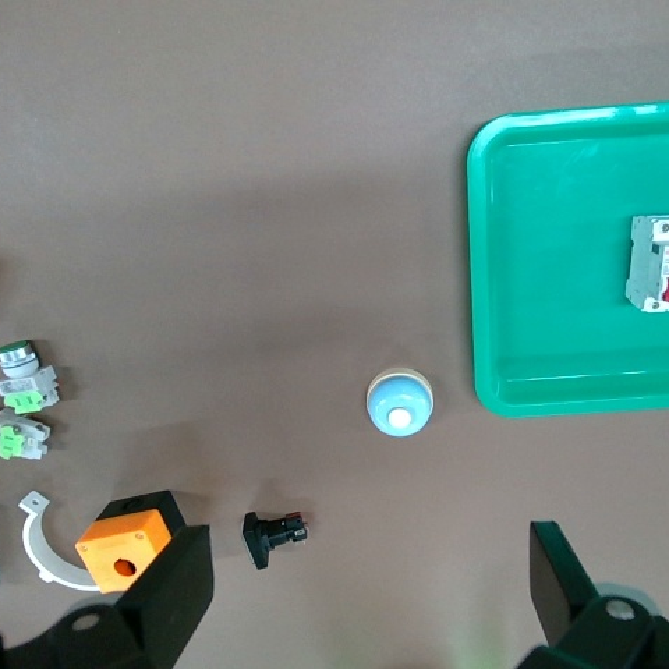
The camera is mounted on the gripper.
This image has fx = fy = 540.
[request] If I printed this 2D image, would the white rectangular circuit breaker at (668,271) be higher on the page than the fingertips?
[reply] yes
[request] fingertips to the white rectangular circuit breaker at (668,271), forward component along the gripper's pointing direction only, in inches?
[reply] 10 inches
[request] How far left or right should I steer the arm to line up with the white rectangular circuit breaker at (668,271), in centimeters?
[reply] right by 22 centimeters
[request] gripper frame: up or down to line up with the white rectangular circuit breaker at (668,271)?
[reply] up
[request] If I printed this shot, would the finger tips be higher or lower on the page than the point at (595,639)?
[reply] higher
